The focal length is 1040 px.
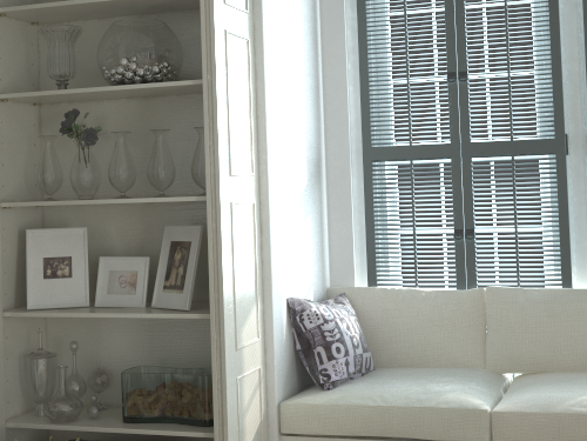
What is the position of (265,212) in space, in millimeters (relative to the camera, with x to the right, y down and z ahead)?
(-104, -32, 3926)

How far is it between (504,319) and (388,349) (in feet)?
1.64

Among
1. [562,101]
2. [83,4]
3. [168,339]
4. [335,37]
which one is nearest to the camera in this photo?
[83,4]

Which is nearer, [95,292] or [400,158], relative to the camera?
[95,292]

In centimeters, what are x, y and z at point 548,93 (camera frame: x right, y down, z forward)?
(106, -53, 434)

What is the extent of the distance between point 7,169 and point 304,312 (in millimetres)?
1277

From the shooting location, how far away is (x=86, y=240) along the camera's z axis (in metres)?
4.01

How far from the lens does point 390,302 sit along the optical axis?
4.50 m

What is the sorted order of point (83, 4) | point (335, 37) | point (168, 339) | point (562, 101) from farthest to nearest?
point (335, 37)
point (562, 101)
point (168, 339)
point (83, 4)

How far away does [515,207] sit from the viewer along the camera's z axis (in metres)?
4.41

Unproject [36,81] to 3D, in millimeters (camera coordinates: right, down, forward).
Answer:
(-1042, -562, 4171)

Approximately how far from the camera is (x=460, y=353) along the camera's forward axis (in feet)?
14.3

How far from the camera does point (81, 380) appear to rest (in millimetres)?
4061

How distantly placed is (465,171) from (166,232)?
136cm

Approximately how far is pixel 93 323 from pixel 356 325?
41.9 inches

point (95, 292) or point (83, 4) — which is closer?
point (83, 4)

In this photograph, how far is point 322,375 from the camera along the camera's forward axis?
4061mm

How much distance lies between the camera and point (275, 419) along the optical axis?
3.95m

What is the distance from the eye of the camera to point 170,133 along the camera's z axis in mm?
4017

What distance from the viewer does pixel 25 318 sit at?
408cm

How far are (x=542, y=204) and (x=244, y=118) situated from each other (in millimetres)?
1442

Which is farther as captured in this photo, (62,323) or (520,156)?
(520,156)

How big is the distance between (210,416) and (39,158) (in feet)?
3.90
